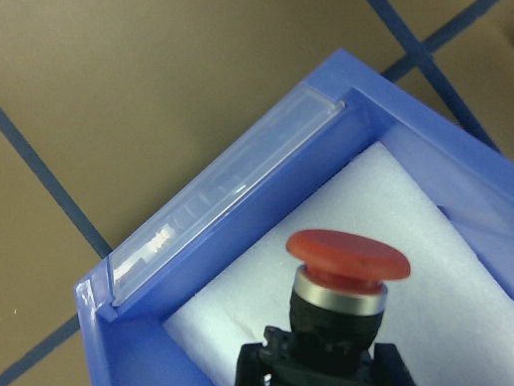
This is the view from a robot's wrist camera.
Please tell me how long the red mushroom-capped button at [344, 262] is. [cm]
about 3.9 centimetres
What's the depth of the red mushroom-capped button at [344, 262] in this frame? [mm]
about 144 millimetres
